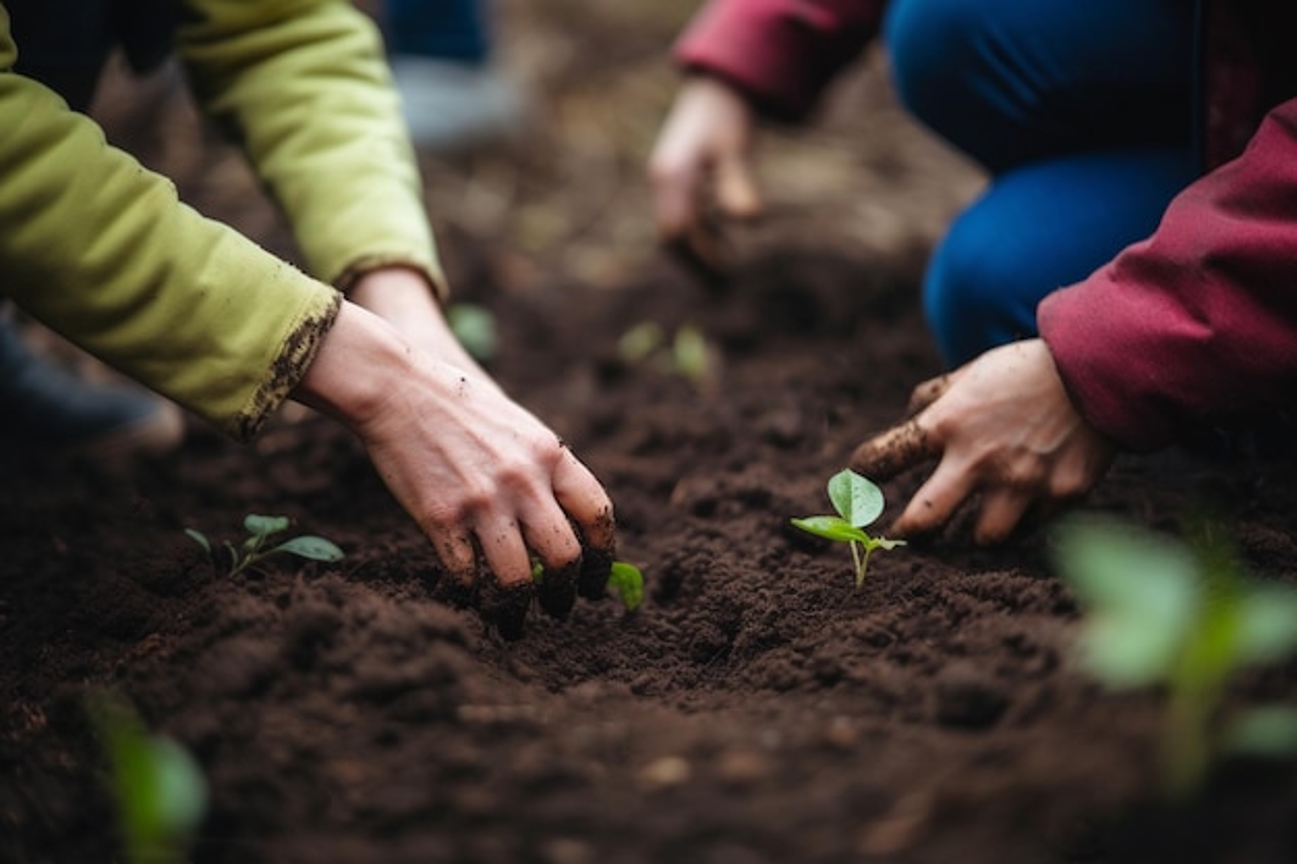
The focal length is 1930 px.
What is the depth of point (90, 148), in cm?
78.6
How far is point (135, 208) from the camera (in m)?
0.786
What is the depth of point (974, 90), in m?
1.061
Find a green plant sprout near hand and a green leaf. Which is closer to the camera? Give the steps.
Green plant sprout near hand: at (262, 541), depth ≈ 89.8 cm
Green leaf: at (1128, 599), depth ≈ 64.7 cm
Comparison: 64.7 < 89.8
Answer: green leaf
